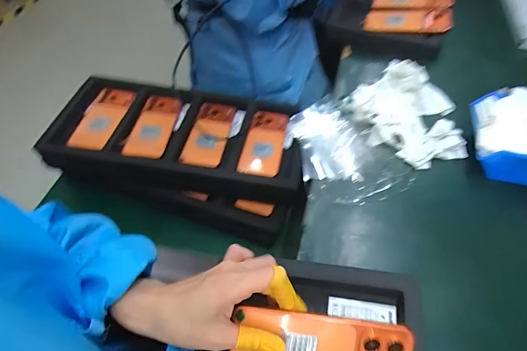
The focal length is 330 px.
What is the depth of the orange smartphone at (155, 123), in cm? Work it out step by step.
Edge pixels: (164, 96), (140, 157)
Physical span across the view ≈ 13.2 cm
Apparent span = √((164 − 140)² + (157 − 96)²) = 66 px
Distance = focal length × physical span / apparent span = 330 × 13.2 / 66 = 66.0 cm
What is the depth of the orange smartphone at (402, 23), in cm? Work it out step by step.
Edge pixels: (363, 22), (453, 21)
Physical span across the view ≈ 18.2 cm
Apparent span = √((453 − 363)² + (22 − 21)²) = 90 px
Distance = focal length × physical span / apparent span = 330 × 18.2 / 90 = 66.7 cm
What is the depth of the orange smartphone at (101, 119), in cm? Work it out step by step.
Edge pixels: (121, 89), (82, 148)
Physical span across the view ≈ 14.2 cm
Apparent span = √((121 − 82)² + (148 − 89)²) = 71 px
Distance = focal length × physical span / apparent span = 330 × 14.2 / 71 = 66.0 cm
